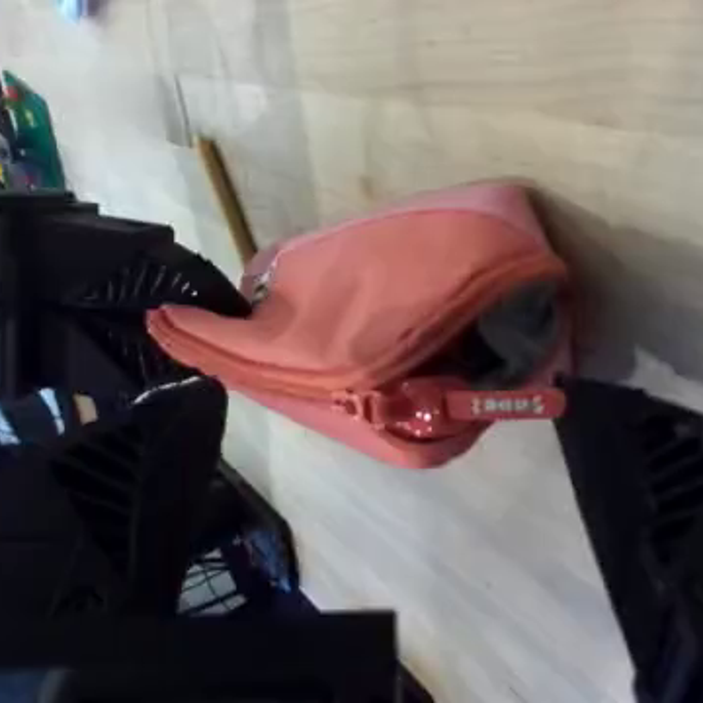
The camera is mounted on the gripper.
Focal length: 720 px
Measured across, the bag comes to 12.7 cm.
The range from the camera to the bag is 21.3 cm.
